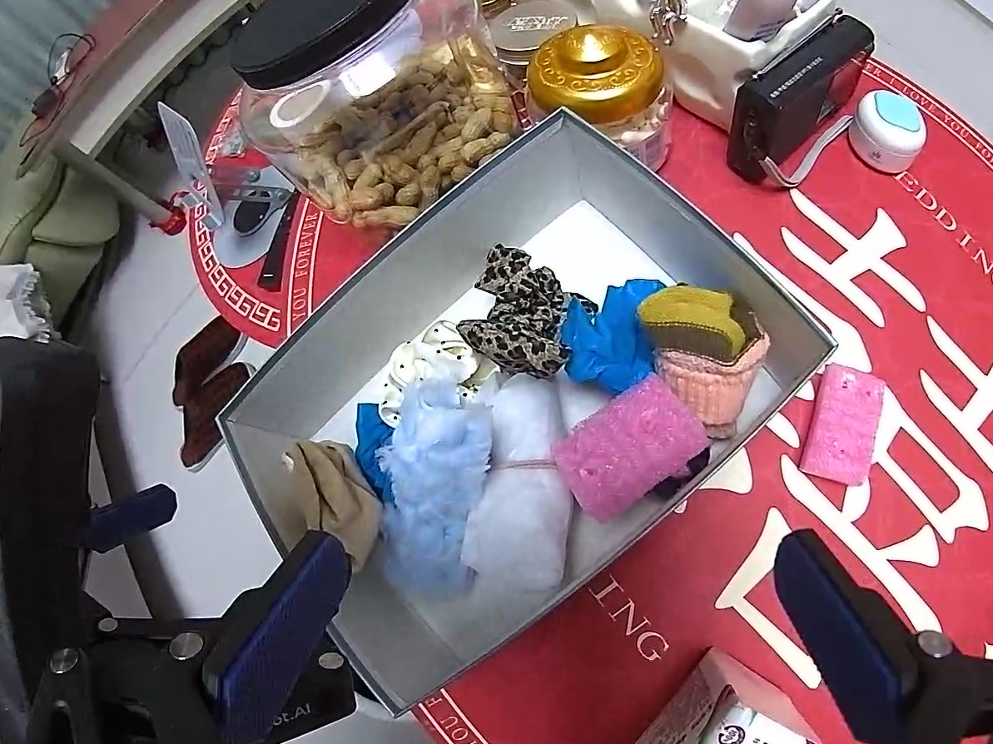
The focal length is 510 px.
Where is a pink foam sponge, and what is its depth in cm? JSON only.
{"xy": [643, 438], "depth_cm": 24.6}
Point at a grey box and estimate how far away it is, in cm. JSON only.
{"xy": [407, 645], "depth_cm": 27.1}
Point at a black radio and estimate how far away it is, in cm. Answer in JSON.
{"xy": [781, 104], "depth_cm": 26.2}
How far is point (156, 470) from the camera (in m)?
0.909
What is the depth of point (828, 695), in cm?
25.7
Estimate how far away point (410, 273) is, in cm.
29.8
